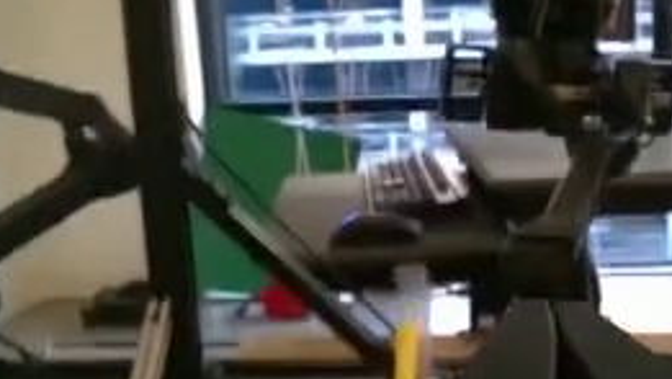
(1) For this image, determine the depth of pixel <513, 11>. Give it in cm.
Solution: Pixel <513, 11> sits about 63.8 centimeters away.
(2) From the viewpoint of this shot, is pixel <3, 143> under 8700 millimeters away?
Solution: yes
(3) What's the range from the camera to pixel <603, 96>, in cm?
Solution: Looks like 58.2 centimeters.
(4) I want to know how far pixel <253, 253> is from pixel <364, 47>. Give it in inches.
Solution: About 124.3 inches.
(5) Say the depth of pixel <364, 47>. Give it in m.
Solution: I'd estimate 3.875 meters.
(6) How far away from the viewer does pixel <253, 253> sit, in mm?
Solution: Roughly 808 millimeters from the viewpoint.
